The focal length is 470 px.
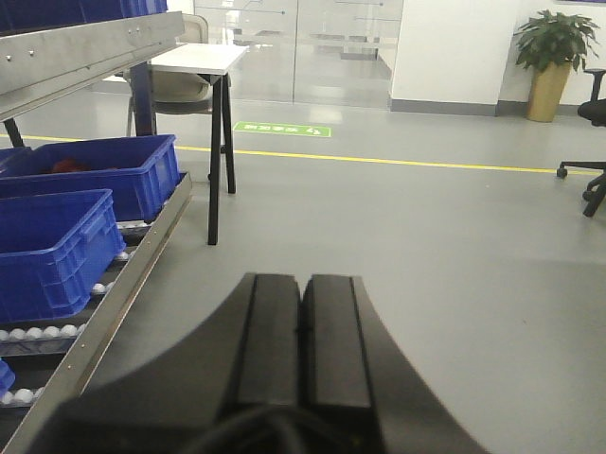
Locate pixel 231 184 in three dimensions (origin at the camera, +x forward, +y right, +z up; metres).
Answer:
(2.485, -0.327, 0.108)

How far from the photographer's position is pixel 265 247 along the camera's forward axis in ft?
6.645

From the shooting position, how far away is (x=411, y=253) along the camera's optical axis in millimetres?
2021

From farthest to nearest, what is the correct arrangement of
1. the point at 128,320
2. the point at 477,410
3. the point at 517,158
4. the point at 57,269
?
the point at 517,158, the point at 128,320, the point at 477,410, the point at 57,269

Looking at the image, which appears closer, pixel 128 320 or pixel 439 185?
pixel 128 320

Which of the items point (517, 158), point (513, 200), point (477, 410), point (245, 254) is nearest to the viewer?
point (477, 410)

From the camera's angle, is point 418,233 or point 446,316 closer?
point 446,316

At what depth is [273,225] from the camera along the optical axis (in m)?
2.217

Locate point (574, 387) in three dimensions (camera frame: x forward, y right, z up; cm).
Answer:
(136.1, 81.4, -52.9)

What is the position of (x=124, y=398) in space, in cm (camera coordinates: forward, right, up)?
(6.8, -2.4, -2.8)

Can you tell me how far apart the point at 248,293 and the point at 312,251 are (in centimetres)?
191.1

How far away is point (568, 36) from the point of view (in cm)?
392.5

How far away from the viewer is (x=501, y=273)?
1.899m

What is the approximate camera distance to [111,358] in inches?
55.55

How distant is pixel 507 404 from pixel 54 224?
4.250 feet

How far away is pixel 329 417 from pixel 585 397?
1576 millimetres

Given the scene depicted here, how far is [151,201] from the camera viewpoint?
55.39 inches

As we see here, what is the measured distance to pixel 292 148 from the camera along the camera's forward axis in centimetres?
330.8

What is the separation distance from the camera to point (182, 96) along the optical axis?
252.3cm

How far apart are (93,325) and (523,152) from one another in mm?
3198

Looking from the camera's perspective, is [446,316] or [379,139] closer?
[446,316]

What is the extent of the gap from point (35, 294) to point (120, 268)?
0.242 m

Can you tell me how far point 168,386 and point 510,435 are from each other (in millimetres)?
1392
